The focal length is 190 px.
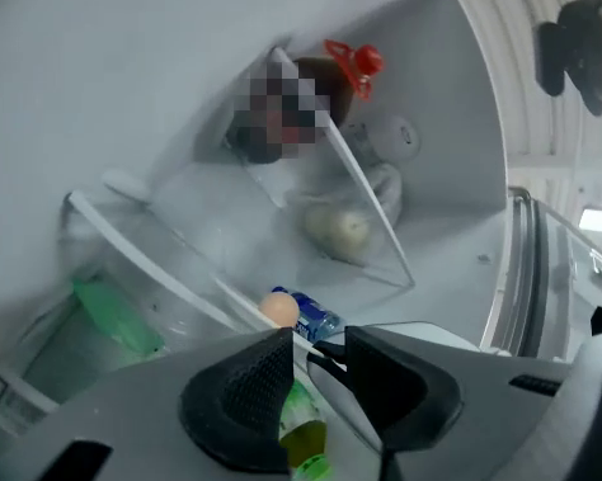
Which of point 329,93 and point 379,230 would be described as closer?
point 329,93

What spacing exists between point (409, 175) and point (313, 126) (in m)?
0.29

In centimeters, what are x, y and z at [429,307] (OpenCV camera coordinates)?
(22.0, 12.0, 27.9)

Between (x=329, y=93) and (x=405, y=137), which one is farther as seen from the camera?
(x=405, y=137)

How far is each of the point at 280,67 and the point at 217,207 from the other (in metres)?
0.30

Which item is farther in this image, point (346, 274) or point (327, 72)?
point (346, 274)

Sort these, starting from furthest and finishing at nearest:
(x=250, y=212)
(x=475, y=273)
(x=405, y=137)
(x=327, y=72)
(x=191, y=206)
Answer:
(x=250, y=212), (x=191, y=206), (x=405, y=137), (x=475, y=273), (x=327, y=72)

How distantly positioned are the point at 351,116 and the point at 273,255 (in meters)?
0.37

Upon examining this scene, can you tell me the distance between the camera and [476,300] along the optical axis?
0.23m

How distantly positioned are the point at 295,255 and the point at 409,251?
279mm

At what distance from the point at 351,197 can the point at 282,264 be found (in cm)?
23.5

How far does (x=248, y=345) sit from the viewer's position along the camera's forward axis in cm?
8.6

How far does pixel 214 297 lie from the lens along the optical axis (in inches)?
15.78

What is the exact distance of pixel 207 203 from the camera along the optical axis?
377mm

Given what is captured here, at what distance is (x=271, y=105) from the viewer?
0.21m

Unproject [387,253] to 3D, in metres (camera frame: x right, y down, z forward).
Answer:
(0.199, 0.031, 0.411)

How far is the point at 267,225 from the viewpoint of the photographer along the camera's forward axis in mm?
452

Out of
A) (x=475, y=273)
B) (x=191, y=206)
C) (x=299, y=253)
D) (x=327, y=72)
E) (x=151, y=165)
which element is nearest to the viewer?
(x=327, y=72)

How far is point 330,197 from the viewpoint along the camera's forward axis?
422 millimetres

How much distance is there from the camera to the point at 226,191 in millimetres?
393

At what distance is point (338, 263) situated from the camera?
0.49 metres

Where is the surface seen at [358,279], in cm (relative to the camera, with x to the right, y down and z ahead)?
(12.9, 9.0, 41.6)

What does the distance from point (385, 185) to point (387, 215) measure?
0.07m
